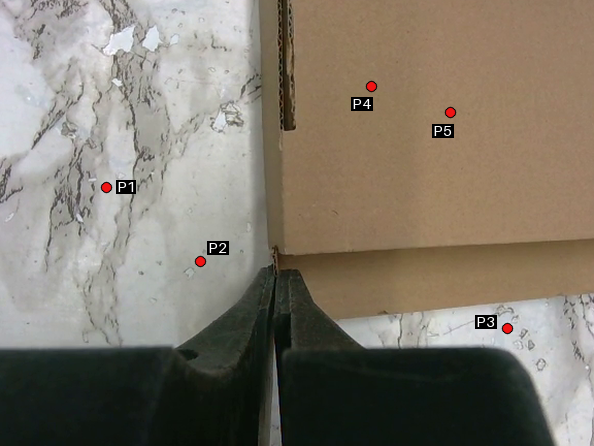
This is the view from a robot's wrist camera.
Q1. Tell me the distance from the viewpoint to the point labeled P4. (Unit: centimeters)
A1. Close to 13.5 cm.

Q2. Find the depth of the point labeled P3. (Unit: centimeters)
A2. Somewhere near 18.9 cm.

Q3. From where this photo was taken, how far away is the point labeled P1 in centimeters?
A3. About 14.7 cm from the camera.

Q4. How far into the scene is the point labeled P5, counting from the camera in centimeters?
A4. About 14.3 cm from the camera.

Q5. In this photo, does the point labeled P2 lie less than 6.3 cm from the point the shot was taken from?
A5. No.

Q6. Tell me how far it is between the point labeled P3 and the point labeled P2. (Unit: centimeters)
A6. Around 14.4 cm, point to point.

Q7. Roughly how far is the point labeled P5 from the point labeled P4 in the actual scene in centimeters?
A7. I'd say 3.1 cm.

